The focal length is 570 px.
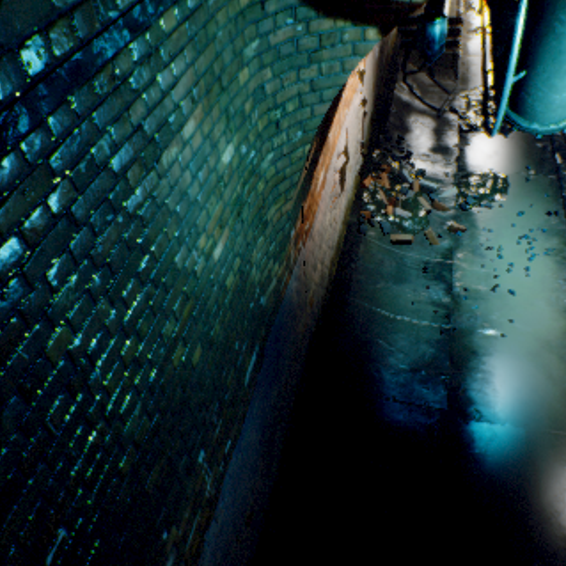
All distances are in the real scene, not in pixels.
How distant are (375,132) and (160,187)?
783cm

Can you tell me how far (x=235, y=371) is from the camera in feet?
11.8

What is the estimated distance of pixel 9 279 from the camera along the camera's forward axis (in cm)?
160

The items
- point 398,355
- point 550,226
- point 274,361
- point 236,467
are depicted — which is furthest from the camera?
point 550,226

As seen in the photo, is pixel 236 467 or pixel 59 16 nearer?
pixel 59 16

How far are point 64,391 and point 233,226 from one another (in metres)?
1.64

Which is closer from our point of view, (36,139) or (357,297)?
(36,139)

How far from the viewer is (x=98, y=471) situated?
2146 millimetres

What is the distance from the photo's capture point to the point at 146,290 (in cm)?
237

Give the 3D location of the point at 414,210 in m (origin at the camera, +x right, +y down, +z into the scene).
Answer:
(2.03, -1.12, 8.62)

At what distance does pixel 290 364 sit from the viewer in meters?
5.12

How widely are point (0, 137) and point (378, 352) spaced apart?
5746 mm

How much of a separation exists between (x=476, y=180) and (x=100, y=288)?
844cm

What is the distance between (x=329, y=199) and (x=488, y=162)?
4984 millimetres

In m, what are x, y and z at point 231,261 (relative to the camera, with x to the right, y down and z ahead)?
(-0.30, -0.13, 3.35)

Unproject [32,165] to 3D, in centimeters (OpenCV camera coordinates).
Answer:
(-71, -34, 164)

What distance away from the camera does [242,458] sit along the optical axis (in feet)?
12.9

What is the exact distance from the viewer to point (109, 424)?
2.19m

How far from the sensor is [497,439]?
6.07 meters

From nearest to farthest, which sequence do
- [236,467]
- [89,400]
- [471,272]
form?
[89,400], [236,467], [471,272]

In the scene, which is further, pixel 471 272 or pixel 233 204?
pixel 471 272

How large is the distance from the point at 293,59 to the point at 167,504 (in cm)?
262

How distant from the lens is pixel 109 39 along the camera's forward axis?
1.90 m
